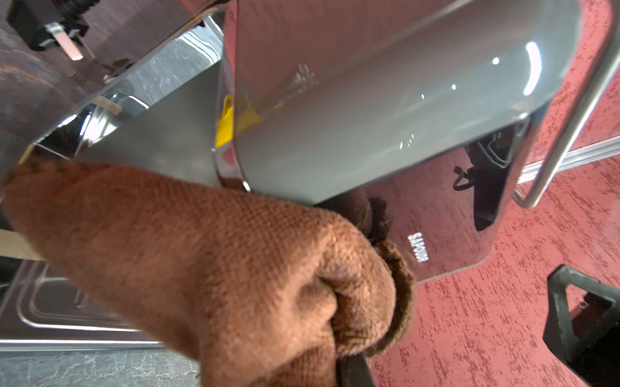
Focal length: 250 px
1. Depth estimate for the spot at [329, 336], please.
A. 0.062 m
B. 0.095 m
A.
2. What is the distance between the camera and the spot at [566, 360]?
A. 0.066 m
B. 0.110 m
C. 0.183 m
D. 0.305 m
C.
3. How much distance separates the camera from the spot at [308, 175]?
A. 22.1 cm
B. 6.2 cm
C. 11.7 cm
B.
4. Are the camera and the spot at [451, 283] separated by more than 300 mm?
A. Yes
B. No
A.
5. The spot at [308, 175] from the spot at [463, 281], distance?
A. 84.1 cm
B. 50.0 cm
A.
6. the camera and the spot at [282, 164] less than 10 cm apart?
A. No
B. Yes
B.
